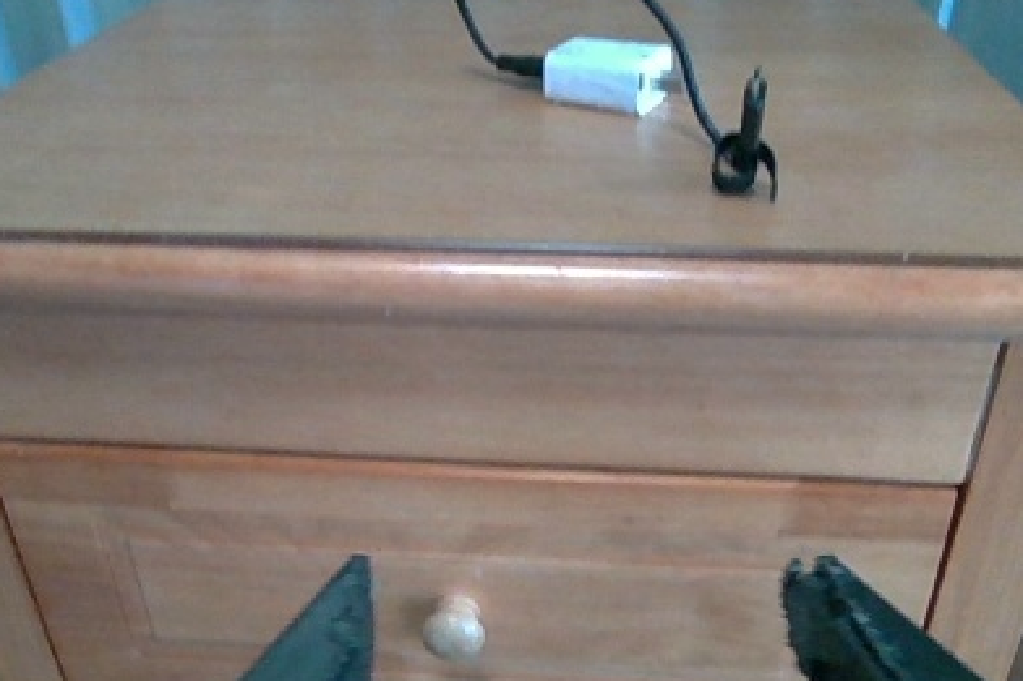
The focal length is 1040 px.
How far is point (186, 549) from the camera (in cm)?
42.8
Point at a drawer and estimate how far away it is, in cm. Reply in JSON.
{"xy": [622, 596], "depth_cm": 41.8}
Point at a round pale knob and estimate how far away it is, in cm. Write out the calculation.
Location: (452, 630)
Edges: (454, 596), (454, 661)
Span in pixels = 661 − 596 = 65 px
True span ≈ 2.7 cm
Depth = focal length × true span ÷ span in pixels = 1040 × 2.7 ÷ 65 = 43.2 cm
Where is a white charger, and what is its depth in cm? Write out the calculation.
Location: (604, 74)
Edges: (543, 68), (667, 81)
Span in pixels = √((667 − 543)² + (81 − 68)²) = 125 px
True span ≈ 5.5 cm
Depth = focal length × true span ÷ span in pixels = 1040 × 5.5 ÷ 125 = 45.8 cm
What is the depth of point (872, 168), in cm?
39.2
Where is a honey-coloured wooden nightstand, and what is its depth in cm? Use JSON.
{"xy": [267, 296], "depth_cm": 34.6}
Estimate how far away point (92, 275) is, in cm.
34.9
